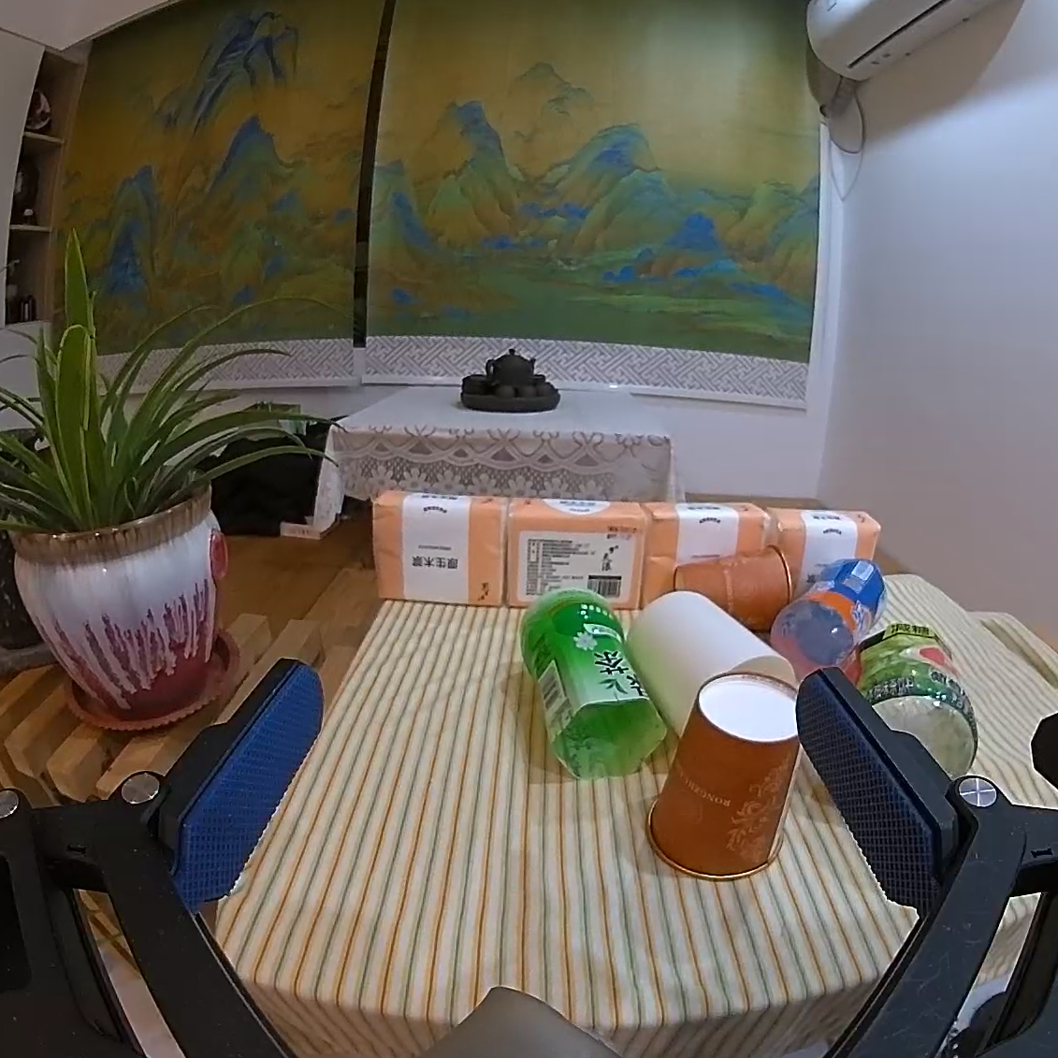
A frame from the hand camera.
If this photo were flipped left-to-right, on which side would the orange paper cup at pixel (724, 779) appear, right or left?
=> left
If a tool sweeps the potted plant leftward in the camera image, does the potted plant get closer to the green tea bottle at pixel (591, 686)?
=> no
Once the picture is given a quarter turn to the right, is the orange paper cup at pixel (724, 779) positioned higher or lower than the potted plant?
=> lower
